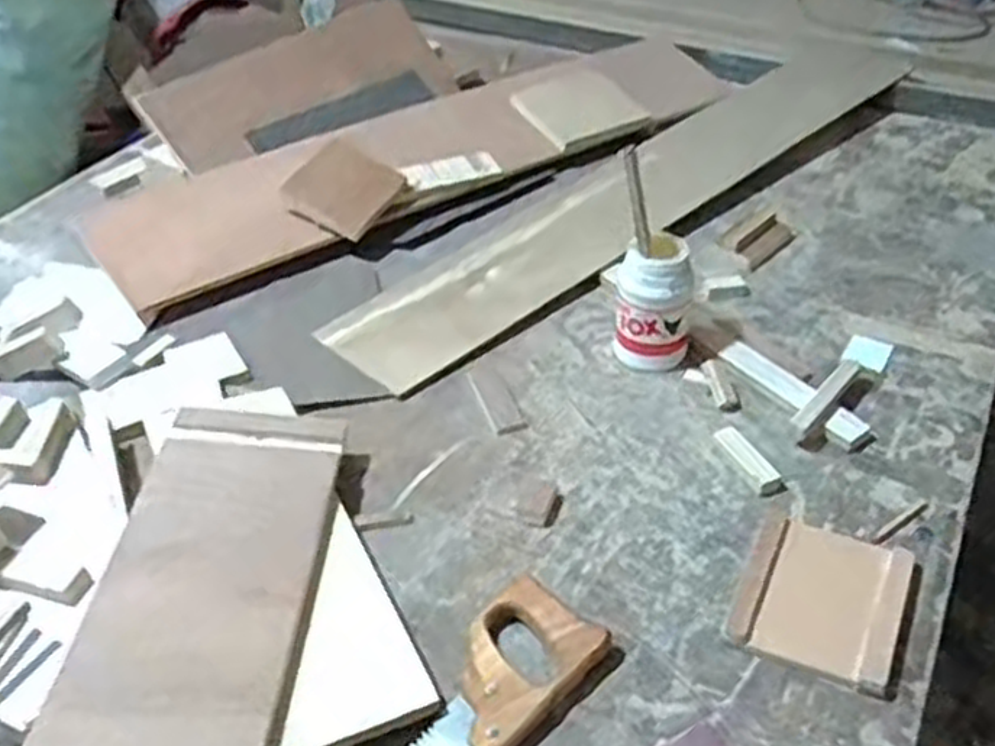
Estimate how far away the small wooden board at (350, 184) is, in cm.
118.9
